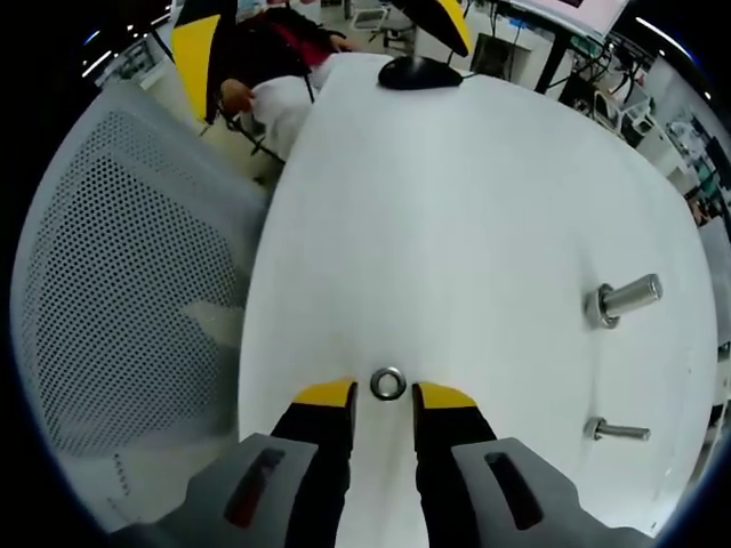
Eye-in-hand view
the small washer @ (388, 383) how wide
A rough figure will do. 2 cm.
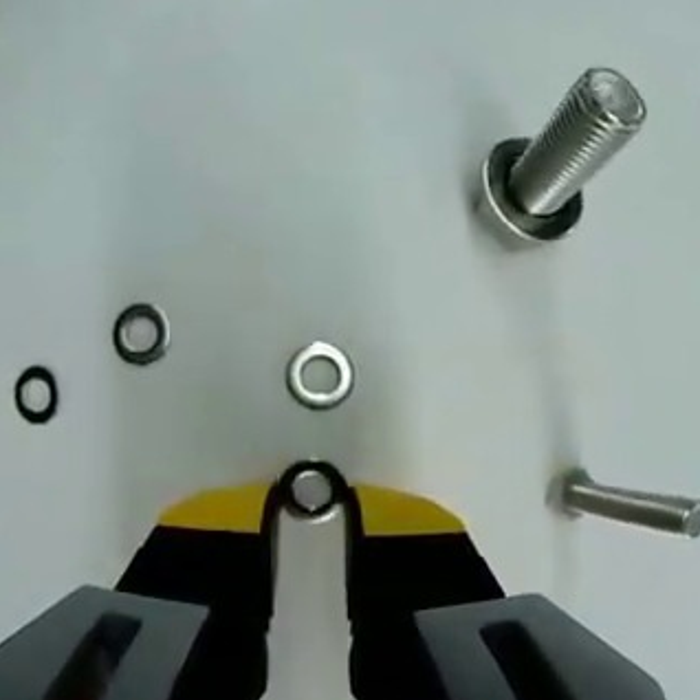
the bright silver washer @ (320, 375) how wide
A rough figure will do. 2 cm.
